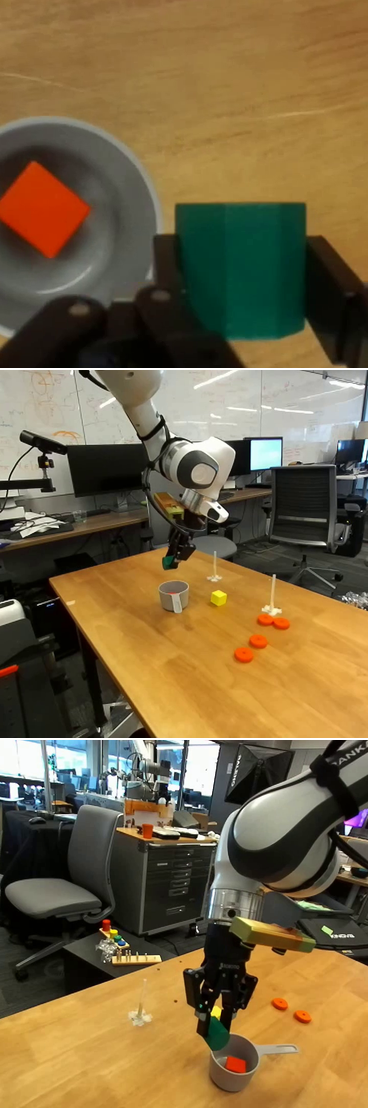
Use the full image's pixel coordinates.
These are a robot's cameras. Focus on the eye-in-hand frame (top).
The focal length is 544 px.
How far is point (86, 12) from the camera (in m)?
0.27
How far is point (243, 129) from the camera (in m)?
0.29
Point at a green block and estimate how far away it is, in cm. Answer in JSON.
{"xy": [242, 272], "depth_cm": 15.4}
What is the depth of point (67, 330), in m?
0.11
